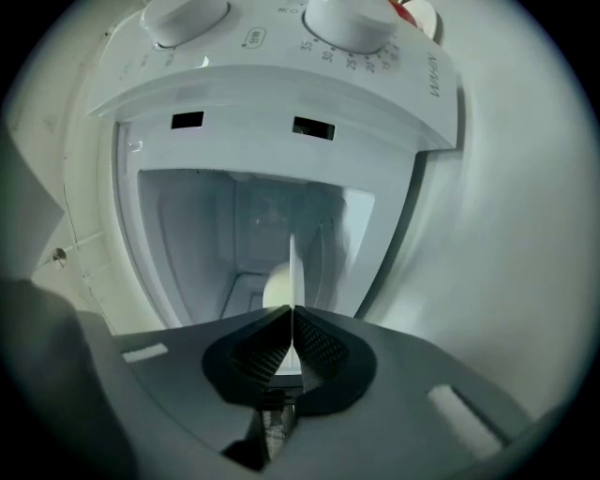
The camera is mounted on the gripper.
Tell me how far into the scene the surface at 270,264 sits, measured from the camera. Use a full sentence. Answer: From the lens, the surface at 270,264 is about 41.2 cm away.
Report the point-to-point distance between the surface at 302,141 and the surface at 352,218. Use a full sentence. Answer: The Euclidean distance from the surface at 302,141 to the surface at 352,218 measures 7.8 cm.
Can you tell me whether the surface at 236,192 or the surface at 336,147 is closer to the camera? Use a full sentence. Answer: Measured from the camera, the closer of the surface at 236,192 and the surface at 336,147 is the surface at 336,147.
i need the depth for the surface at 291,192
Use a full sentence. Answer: The depth of the surface at 291,192 is 33.7 cm.
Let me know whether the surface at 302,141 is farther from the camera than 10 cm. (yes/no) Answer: no
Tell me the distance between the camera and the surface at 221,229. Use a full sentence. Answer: From the viewpoint of this photo, the surface at 221,229 is 30.5 cm away.
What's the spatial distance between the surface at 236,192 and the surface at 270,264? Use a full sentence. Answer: The direct distance between the surface at 236,192 and the surface at 270,264 works out to 22.1 cm.
